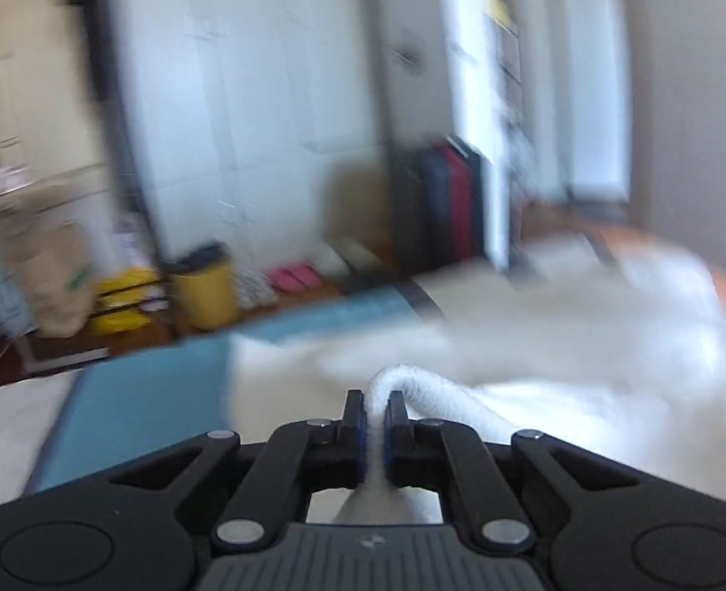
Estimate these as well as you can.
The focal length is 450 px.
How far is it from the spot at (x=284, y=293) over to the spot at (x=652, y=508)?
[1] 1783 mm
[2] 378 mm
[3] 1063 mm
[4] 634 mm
1
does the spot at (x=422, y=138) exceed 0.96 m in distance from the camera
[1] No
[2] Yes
2
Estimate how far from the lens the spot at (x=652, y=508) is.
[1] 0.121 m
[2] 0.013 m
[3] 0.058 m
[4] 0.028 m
3
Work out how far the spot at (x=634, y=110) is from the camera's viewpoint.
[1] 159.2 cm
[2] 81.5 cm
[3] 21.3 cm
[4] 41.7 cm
1
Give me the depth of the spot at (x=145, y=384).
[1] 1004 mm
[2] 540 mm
2
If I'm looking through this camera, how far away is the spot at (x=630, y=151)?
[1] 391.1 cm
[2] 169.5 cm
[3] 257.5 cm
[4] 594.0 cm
2
